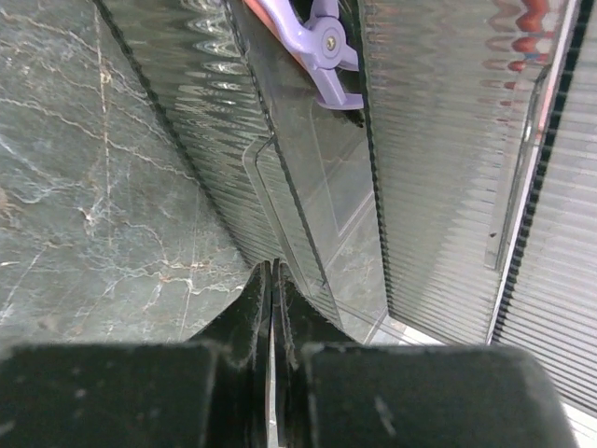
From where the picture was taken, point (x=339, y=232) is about twenty-seven centimetres away.
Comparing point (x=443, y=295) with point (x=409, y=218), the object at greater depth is point (x=443, y=295).
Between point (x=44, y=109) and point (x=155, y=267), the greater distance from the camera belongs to point (x=155, y=267).
